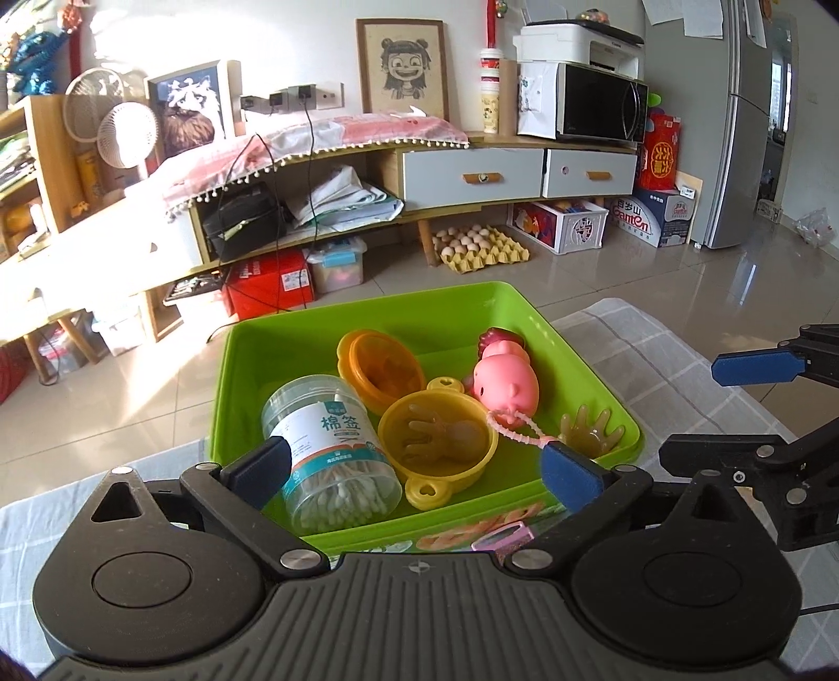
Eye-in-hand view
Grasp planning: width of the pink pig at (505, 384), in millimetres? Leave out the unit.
58

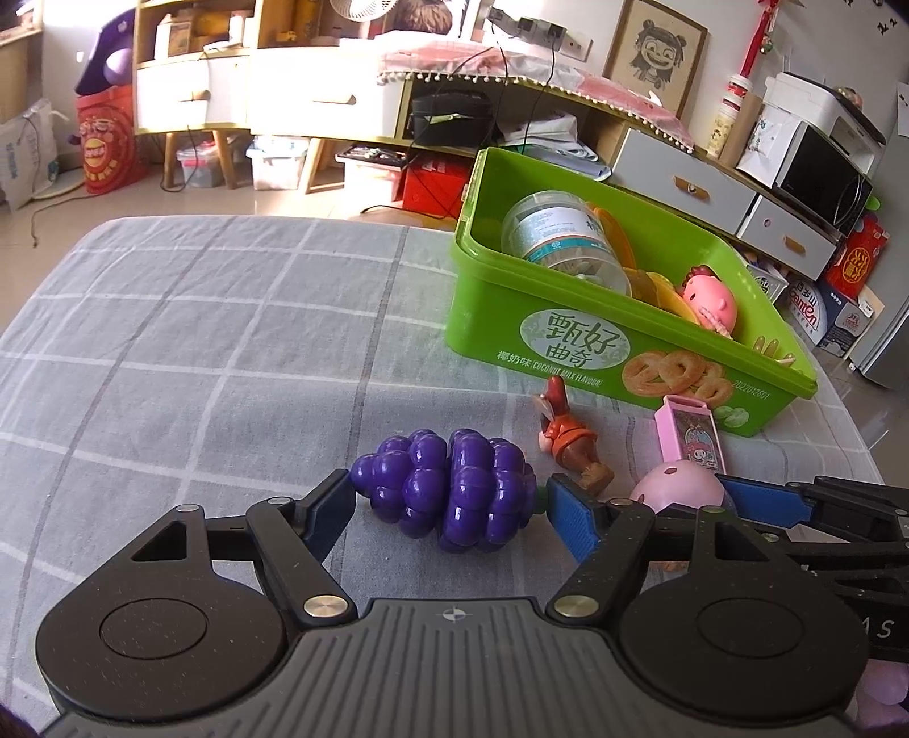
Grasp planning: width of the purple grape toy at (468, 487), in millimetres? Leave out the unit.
39

